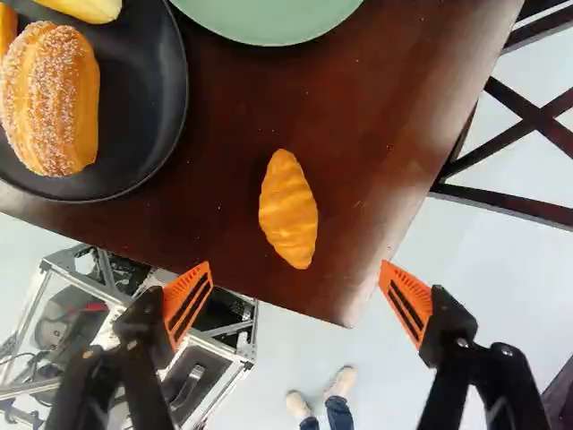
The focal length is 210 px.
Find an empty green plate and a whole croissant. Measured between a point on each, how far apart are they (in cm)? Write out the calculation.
Empty green plate: at (268, 21), depth ≈ 20.7 cm
Whole croissant: at (288, 210), depth ≈ 22.7 cm
Gap in the image plane ≈ 18.7 cm
Depth gap = 22.7 − 20.7 = 2.0 cm
Distance = √(gap in the image plane² + depth gap²) = √(18.7² + 2.0²) = 18.8 cm
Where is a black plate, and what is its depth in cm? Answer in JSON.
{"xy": [134, 149], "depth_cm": 23.7}
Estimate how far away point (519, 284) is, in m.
1.20
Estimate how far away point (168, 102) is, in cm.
22.7
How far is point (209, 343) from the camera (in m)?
0.54
